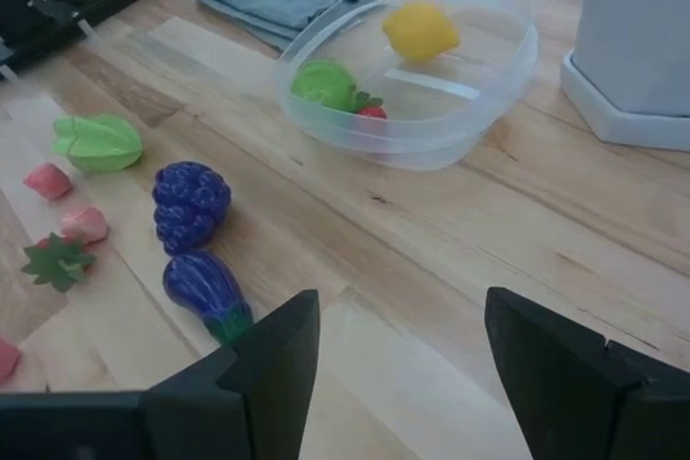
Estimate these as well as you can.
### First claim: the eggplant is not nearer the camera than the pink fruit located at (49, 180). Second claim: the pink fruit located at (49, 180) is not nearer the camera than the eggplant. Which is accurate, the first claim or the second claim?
the second claim

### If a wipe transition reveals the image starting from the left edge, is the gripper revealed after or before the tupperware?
before

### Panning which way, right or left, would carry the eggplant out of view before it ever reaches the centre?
right

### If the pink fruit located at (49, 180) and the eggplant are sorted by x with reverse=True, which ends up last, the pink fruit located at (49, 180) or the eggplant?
the pink fruit

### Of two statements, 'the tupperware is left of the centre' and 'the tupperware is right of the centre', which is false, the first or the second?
the first

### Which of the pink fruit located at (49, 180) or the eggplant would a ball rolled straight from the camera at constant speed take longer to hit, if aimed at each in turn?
the pink fruit

